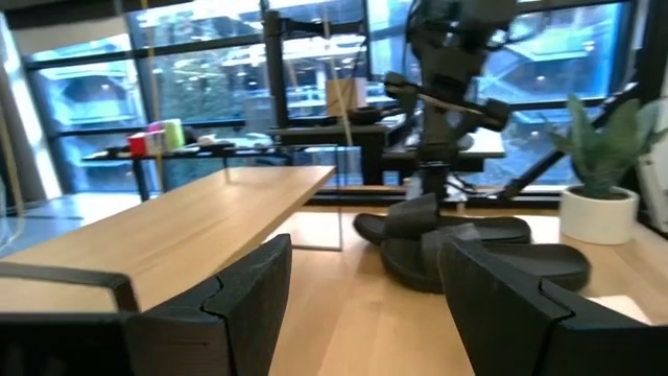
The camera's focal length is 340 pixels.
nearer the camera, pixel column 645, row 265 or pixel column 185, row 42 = Pixel column 645, row 265.
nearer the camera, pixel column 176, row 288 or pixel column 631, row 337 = Pixel column 631, row 337.
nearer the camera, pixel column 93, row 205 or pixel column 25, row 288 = Pixel column 25, row 288.
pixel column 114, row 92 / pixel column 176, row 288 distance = 4.233 meters.
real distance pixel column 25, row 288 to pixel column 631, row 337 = 0.305 meters.
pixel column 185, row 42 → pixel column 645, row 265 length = 3.789 meters.
